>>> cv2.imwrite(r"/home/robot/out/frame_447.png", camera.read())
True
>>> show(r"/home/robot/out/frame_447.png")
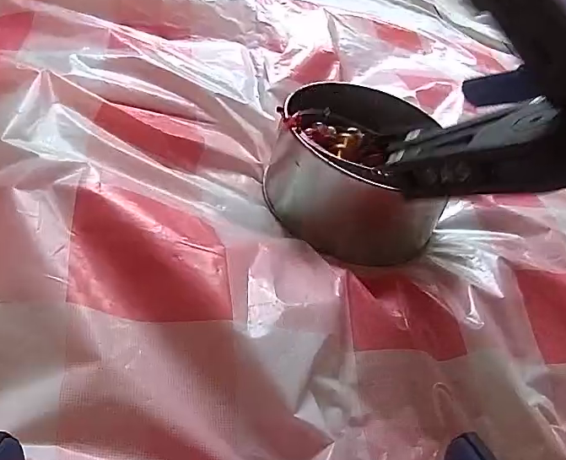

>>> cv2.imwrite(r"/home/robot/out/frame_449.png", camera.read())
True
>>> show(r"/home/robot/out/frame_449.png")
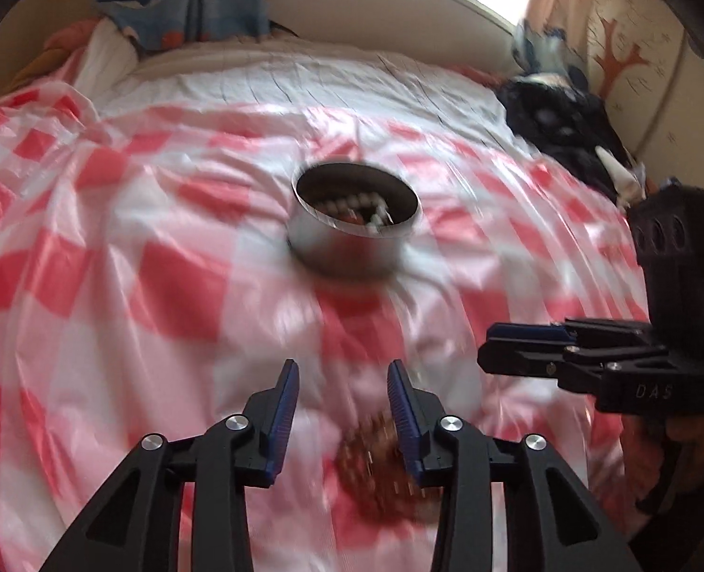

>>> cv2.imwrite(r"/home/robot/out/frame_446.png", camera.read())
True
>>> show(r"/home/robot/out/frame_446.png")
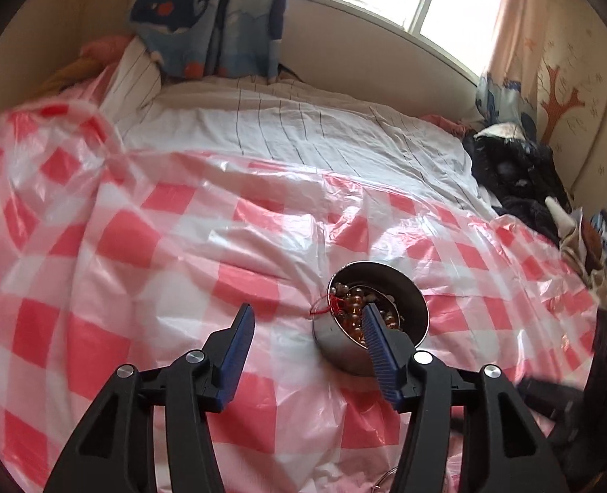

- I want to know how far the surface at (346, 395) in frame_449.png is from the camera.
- Somewhere near 6.0in.
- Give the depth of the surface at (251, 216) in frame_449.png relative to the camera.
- Roughly 8.4in from the viewpoint.
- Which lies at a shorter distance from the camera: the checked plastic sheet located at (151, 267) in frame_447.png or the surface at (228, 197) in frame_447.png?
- The checked plastic sheet located at (151, 267) in frame_447.png, it seems.
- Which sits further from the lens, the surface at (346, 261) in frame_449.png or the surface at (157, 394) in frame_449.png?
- The more distant is the surface at (346, 261) in frame_449.png.
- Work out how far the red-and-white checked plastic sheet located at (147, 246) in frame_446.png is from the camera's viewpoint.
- It's 6.9in away.
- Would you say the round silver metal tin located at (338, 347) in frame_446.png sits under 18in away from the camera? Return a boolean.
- True
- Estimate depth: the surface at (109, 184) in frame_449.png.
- Maybe 6.2in.
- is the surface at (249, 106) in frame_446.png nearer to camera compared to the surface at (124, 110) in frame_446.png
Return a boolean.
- False
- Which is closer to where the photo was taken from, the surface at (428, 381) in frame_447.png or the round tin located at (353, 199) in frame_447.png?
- Pretty sure it's the surface at (428, 381) in frame_447.png.
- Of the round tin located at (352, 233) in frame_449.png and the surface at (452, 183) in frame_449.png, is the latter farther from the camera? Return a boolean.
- True
